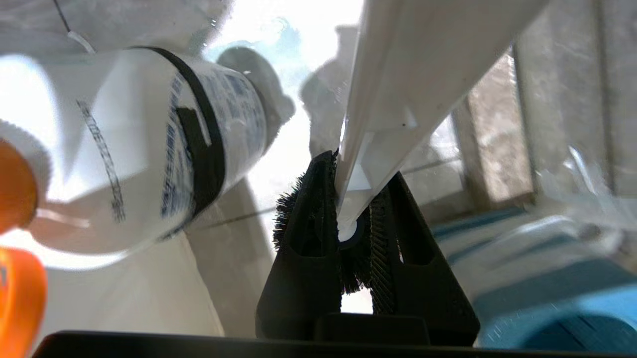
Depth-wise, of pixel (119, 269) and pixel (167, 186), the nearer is pixel (167, 186).
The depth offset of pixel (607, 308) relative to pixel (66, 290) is -3.4 centimeters.
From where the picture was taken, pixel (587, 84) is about 29.1 centimeters away.
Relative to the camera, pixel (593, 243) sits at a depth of 20.2 centimeters.
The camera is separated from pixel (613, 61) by 28.5 centimeters.
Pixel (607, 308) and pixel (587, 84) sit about 21.5 centimeters from each other.
